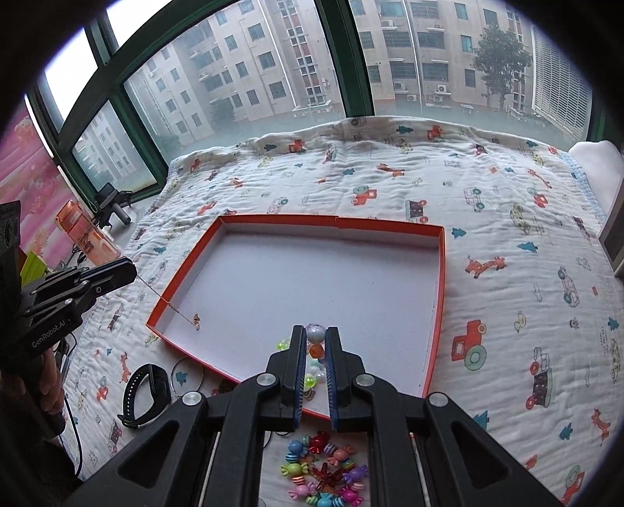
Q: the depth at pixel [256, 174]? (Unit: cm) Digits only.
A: 42.9
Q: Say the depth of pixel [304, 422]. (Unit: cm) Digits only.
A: 16.5
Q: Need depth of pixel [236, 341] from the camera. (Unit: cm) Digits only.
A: 22.7
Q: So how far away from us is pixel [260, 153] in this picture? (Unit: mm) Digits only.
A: 478
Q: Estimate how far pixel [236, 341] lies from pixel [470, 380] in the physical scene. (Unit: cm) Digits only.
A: 22.1
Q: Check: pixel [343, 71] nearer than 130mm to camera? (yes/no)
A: No
